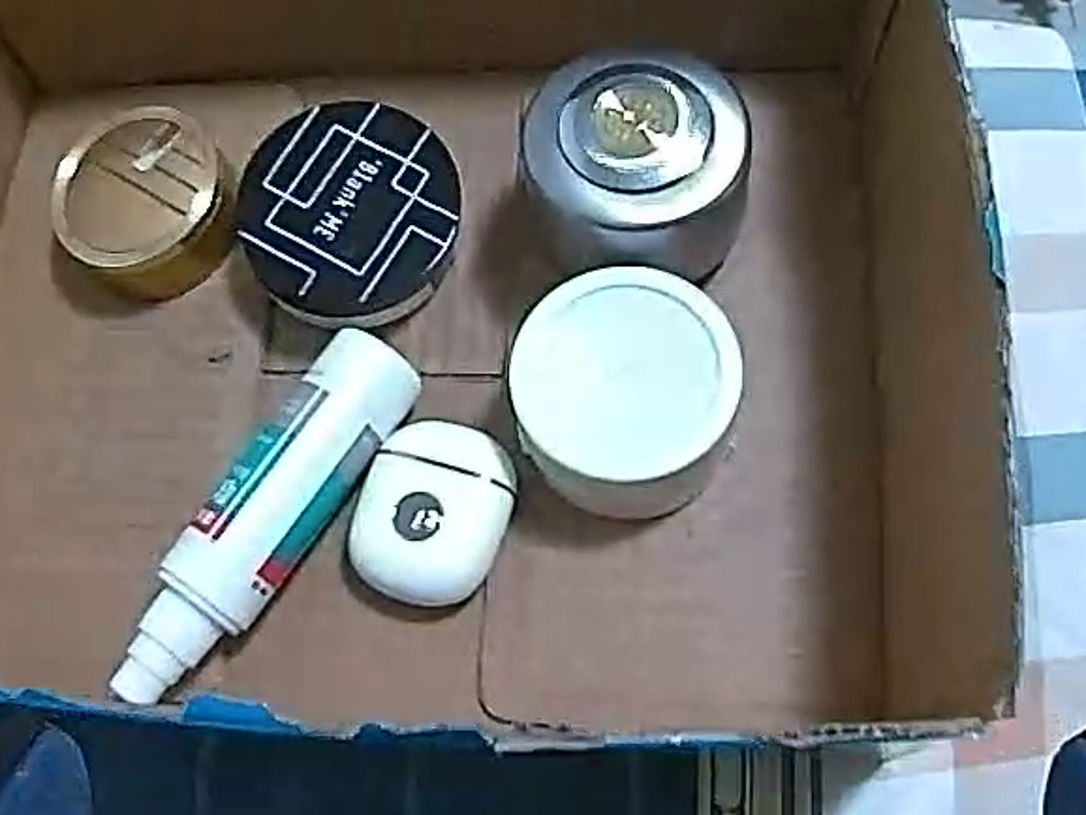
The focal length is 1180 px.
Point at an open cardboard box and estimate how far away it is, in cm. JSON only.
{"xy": [949, 329], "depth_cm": 31.2}
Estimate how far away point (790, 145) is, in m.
0.426
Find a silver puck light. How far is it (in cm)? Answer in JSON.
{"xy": [634, 151], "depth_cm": 36.6}
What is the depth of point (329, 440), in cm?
36.9
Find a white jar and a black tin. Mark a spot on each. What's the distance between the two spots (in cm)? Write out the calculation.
White jar: at (624, 389), depth: about 35.5 cm
Black tin: at (352, 211), depth: about 40.1 cm
Gap across the image: about 11.1 cm
Depth gap = 40.1 - 35.5 = 4.6 cm
Total distance = sqrt(gap across the image^2 + depth gap^2) = sqrt(11.1^2 + 4.6^2) = 12.0 cm
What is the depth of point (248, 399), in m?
0.406
